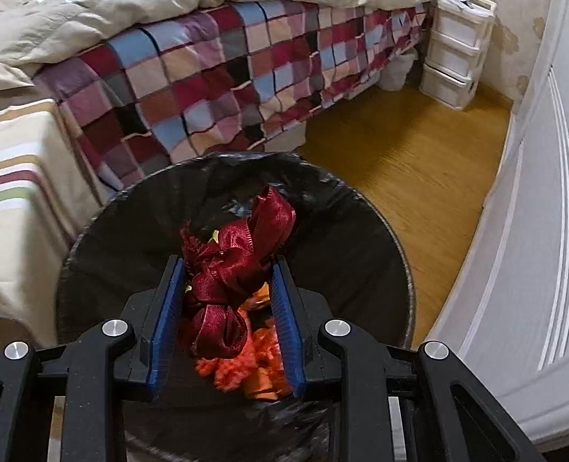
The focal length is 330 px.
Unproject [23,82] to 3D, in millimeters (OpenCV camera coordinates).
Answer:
(-282, -156, 251)

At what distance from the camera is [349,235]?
0.290 meters

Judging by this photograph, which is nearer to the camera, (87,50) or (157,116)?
(87,50)

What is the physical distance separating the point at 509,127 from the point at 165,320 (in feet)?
6.228

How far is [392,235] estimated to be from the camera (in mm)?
258

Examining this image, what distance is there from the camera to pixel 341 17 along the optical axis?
0.789 meters

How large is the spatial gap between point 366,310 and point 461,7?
5.026 ft

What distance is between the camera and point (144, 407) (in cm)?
20.0

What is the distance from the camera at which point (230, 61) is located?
577 mm

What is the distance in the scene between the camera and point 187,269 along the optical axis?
116mm

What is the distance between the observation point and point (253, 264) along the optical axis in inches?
4.51

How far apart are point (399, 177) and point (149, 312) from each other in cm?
117.0

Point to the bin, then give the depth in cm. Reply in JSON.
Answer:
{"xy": [388, 234], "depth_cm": 26.0}

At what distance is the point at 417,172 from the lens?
3.819 feet

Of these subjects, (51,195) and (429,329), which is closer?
(51,195)

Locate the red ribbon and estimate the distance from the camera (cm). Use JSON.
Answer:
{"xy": [236, 267], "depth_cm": 11.3}

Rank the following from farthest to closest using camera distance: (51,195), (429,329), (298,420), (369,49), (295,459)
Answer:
(369,49) → (429,329) → (298,420) → (51,195) → (295,459)

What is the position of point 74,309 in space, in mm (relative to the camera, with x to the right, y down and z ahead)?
(-155, 66, 211)

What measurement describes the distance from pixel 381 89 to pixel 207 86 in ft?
4.040
